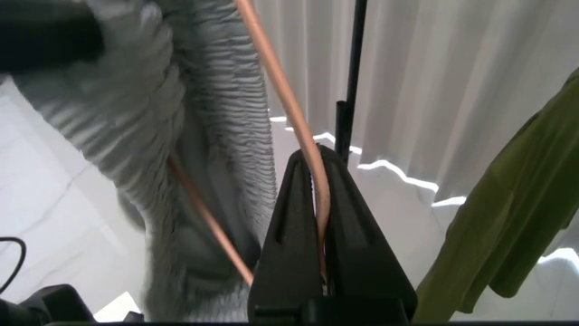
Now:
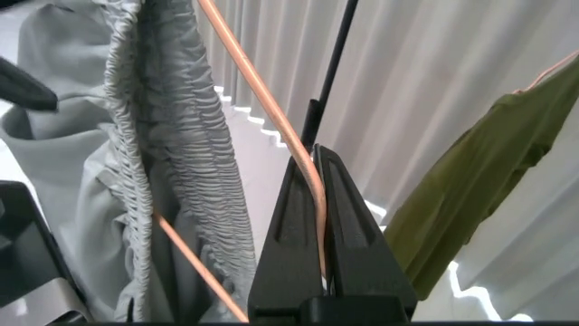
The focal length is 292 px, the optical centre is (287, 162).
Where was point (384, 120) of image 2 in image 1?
[415, 90]
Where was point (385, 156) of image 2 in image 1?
[424, 128]
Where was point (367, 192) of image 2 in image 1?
[412, 169]
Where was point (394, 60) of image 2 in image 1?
[413, 22]
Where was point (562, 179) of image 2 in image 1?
out of view
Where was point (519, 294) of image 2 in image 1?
out of view
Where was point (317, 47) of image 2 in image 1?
[322, 30]
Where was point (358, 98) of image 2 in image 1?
[380, 73]
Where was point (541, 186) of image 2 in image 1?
out of view
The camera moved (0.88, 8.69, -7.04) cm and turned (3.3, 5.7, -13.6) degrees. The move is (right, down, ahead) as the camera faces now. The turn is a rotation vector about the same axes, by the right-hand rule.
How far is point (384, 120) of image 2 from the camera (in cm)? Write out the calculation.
Same point in image 1: (415, 90)
Lens distortion: small
Corrected for the turn = (415, 90) rotated by (-3.3, -5.7, 13.6) degrees = (391, 137)
Parallax in y = 137 - 120 = 17 px
Pixels from centre = 137 - 162 = -25 px
Depth = (focal length * move down - pixels from centre * move ahead) / parallax = (292 * 8.69 - (-25) * (-7.04)) / 17 = (2537.48 - 176) / 17 = 2361.48 / 17 = 138.9 cm
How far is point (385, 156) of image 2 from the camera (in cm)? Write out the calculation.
Same point in image 1: (424, 128)
Lens distortion: small
Corrected for the turn = (424, 128) rotated by (-3.3, -5.7, 13.6) degrees = (392, 174)
Parallax in y = 174 - 156 = 18 px
Pixels from centre = 174 - 162 = 12 px
Depth = (focal length * move down - pixels from centre * move ahead) / parallax = (292 * 8.69 - 12 * (-7.04)) / 18 = (2537.48 - (-84.48)) / 18 = 2621.96 / 18 = 145.7 cm
